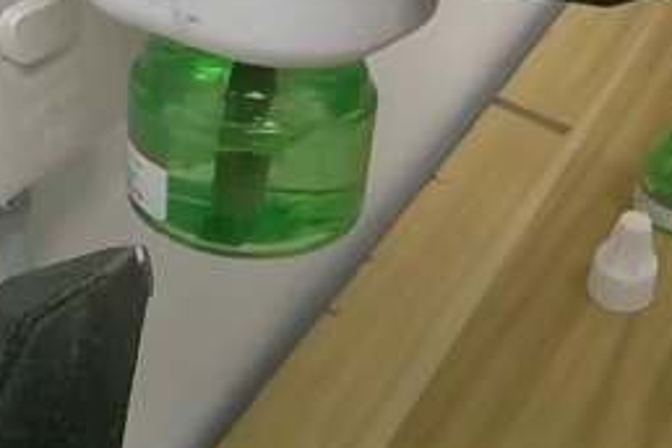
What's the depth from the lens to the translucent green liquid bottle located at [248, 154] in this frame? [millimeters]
168
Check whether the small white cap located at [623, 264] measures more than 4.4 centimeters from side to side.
No.
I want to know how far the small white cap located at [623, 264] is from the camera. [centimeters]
41.7
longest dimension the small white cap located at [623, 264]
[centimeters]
4.3
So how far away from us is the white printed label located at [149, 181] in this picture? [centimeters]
17.7
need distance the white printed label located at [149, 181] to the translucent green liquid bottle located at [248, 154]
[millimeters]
21
